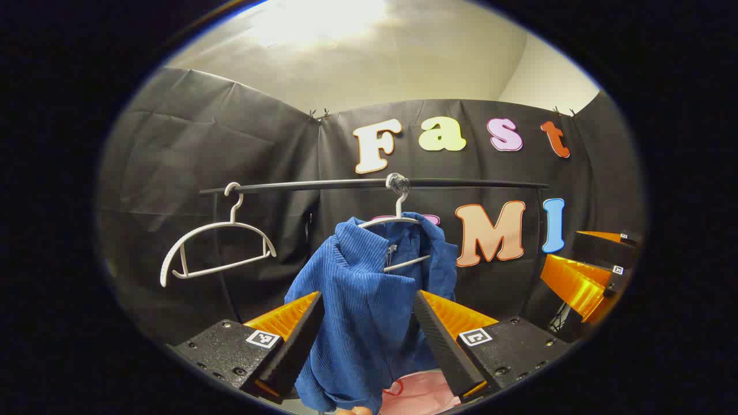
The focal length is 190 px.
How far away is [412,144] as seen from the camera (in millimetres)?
828

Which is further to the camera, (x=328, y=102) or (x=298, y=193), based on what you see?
(x=328, y=102)

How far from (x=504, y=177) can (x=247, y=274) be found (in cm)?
116.7

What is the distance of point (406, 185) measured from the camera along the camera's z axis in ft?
1.075

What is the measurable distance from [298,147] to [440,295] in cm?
101.2

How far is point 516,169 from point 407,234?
27.95 inches

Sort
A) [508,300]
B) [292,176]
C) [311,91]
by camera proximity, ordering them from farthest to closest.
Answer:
[311,91] > [292,176] > [508,300]

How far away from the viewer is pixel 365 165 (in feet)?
2.961

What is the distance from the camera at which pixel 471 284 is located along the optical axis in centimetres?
63.4

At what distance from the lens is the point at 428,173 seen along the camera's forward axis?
77.7 centimetres

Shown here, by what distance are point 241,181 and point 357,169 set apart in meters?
0.559

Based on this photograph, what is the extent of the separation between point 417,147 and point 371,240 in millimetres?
742

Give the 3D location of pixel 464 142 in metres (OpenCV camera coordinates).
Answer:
(0.443, -0.366, 0.728)

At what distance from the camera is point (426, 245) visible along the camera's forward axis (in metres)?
0.393

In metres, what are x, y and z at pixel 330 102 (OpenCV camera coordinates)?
(-0.292, -0.928, 1.137)

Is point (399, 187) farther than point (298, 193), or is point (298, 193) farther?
point (298, 193)

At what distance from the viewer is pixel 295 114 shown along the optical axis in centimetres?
89.9

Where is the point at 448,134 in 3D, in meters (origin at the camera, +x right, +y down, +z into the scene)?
(0.383, -0.426, 0.763)

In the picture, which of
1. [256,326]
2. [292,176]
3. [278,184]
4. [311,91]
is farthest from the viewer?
[311,91]

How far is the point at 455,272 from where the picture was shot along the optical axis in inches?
12.33

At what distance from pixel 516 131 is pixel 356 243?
1037mm

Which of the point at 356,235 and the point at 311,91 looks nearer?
the point at 356,235

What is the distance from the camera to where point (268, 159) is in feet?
2.405
